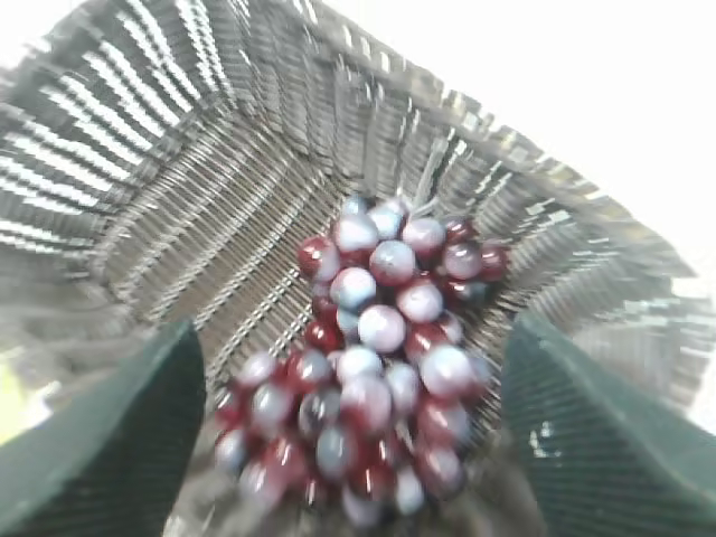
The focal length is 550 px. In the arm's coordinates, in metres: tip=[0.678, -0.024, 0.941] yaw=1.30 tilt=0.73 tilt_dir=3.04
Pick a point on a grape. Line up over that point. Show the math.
Grape: pixel (369, 358)
Going straight down, the gripper lands at: (387, 383)
Error right in the picture: about -0.007 m
Error up in the picture: about 0.010 m
Picture right, in the arm's axes = (cos(yaw), sin(yaw)) = (cos(1.30), sin(1.30)) = (0.267, 0.964)
Picture up, in the arm's axes = (-sin(yaw), cos(yaw)) = (-0.964, 0.267)
Move = error right * picture right + error up * picture up = -0.007 * (0.267, 0.964) + 0.010 * (-0.964, 0.267) = (-0.012, -0.004) m
Target = tip + move = (0.678, -0.024) + (-0.012, -0.004) = (0.666, -0.028) m
Distance to move = sqrt((-0.012)^2 + (-0.004)^2) = 0.013 m
Lined up to begin with (within 0.02 m)? 0.013 < 0.02, so yes
